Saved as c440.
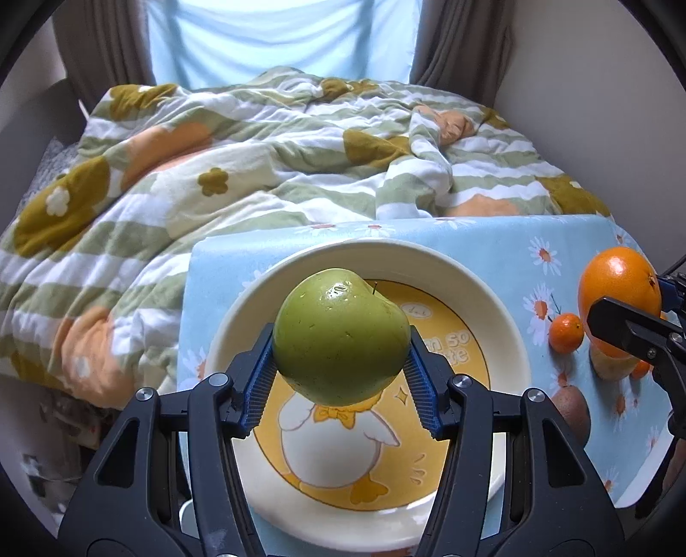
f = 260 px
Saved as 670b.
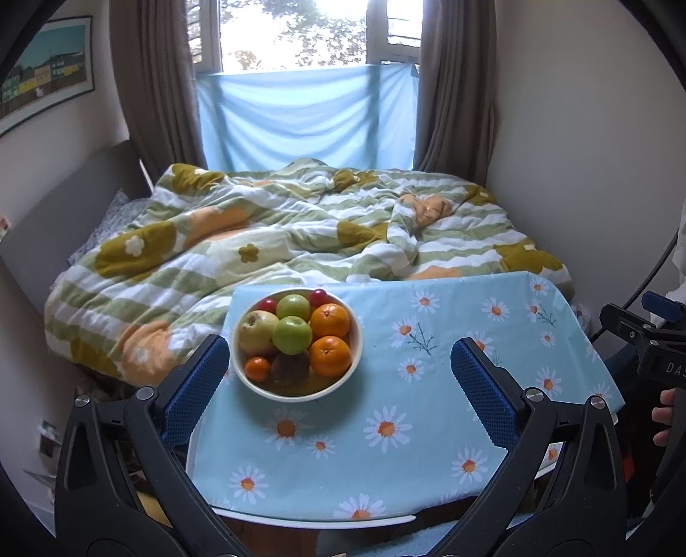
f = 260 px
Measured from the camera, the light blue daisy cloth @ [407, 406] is 319 mm away.
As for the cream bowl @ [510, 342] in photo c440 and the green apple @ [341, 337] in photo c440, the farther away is the cream bowl.
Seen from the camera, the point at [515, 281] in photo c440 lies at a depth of 212 mm.
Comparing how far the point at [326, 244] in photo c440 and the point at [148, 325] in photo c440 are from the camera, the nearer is the point at [326, 244] in photo c440.
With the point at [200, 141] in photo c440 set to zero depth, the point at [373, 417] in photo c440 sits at -416 mm.
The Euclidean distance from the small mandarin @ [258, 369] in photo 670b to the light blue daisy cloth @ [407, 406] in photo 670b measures 212 mm.
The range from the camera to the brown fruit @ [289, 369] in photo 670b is 328 mm.
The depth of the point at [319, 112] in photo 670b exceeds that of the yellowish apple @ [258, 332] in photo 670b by 1017 mm.
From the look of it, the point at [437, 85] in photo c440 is 1062 mm from the camera.
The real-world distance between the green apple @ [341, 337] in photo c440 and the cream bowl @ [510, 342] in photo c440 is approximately 134 mm.
